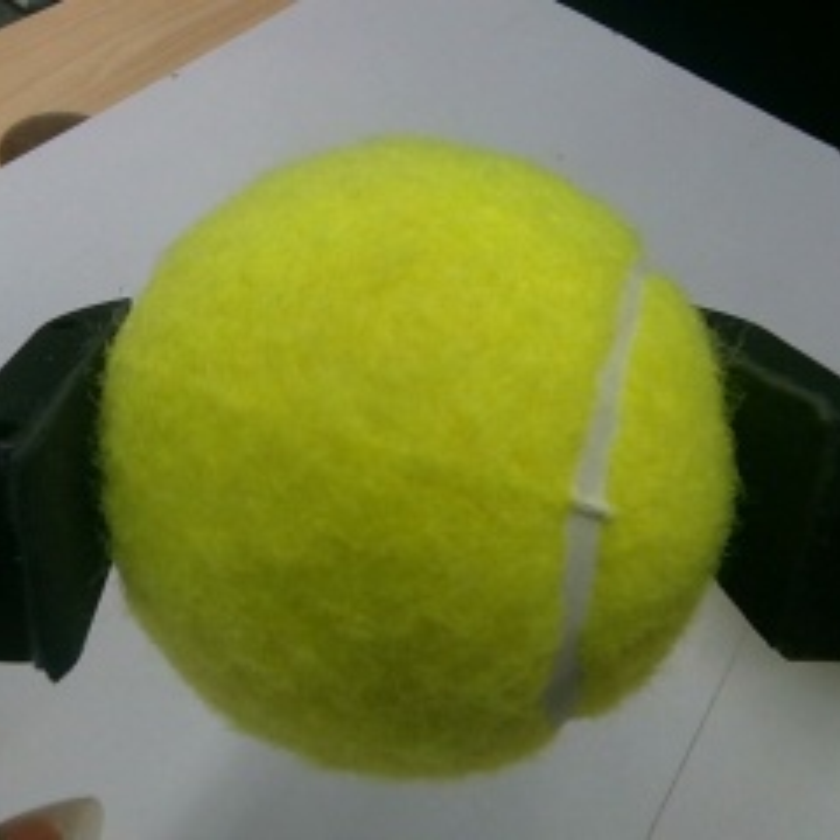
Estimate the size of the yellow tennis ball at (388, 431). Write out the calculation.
Real size ~ 5.1 cm
Opposite edges: (212, 215), (612, 706)
Apparent size = sqrt((612 - 212)**2 + (706 - 215)**2) = 633 px
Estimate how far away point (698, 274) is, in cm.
30.8
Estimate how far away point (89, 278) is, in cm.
26.4
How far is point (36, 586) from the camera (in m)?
0.077
